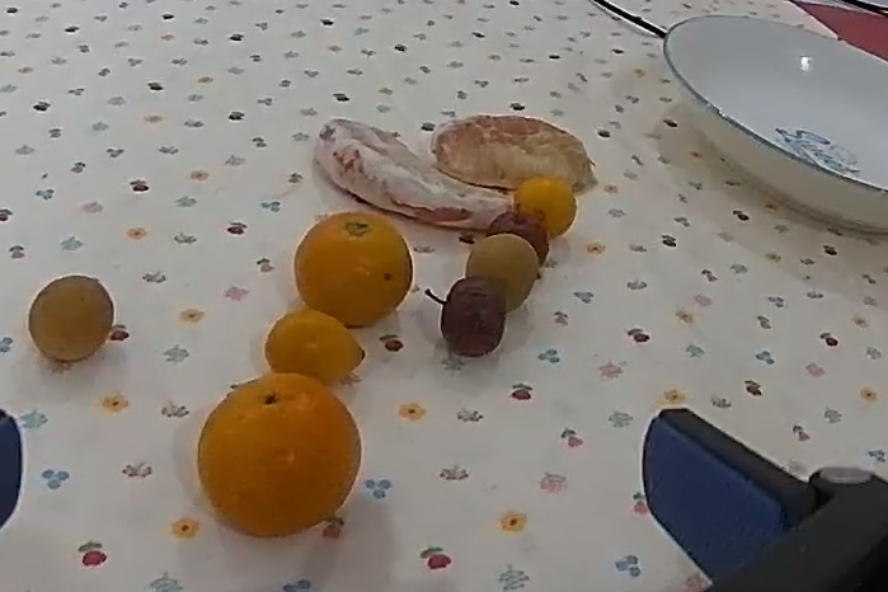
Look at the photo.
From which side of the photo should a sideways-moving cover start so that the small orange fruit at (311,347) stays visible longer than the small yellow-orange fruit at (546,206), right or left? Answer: right
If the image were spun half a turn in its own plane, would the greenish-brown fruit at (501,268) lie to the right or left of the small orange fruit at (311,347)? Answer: left
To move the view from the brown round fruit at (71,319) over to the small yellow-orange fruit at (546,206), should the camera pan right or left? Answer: right
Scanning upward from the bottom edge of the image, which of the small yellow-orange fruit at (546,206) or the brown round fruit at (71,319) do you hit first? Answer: the brown round fruit
